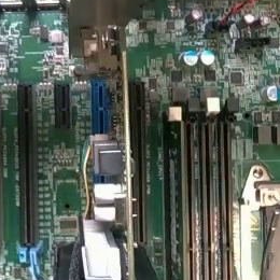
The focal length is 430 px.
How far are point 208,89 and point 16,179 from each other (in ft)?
0.390

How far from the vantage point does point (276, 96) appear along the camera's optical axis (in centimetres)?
24.5

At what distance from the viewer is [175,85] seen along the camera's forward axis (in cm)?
24.6

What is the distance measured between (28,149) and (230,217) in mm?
119

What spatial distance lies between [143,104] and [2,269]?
124mm

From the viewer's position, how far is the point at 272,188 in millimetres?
253

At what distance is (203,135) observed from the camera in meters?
0.245

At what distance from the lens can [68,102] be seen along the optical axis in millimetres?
230

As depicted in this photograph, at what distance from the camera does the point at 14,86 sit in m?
0.233

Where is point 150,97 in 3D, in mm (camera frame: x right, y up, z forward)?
(5, 24, 243)

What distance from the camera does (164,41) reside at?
243 mm

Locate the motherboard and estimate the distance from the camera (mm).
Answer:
[26, 51], 233 mm

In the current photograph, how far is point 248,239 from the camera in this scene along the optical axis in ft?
0.841

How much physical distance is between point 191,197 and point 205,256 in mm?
34

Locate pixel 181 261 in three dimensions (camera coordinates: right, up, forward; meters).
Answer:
(0.022, -0.067, 0.251)
